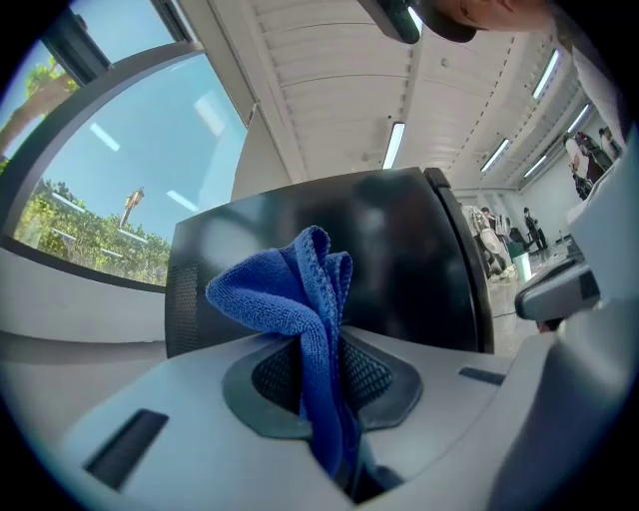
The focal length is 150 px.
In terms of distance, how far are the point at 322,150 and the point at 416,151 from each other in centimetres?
203.5

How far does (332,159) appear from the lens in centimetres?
272.5

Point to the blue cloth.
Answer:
(294,299)

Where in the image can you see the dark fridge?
[399, 259]

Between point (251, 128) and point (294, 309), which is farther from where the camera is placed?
point (251, 128)

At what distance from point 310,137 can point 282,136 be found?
58.9 cm

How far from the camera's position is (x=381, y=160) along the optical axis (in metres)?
2.802

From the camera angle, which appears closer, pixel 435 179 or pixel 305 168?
pixel 435 179

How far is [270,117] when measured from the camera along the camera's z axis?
153.7 cm

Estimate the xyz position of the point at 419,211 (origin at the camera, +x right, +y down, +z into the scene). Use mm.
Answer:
(104, -43, 136)

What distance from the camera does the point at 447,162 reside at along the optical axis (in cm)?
276.0

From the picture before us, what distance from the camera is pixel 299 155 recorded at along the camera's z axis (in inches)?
91.50

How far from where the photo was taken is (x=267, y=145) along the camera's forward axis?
165.0 cm

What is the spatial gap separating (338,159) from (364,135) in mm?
689

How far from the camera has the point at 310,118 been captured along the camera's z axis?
1.887 meters

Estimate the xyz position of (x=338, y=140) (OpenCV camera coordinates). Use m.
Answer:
(0.368, -2.025, 2.333)

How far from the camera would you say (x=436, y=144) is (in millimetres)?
2314

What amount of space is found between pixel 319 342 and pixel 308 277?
3.8 cm

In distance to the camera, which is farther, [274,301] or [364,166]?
[364,166]
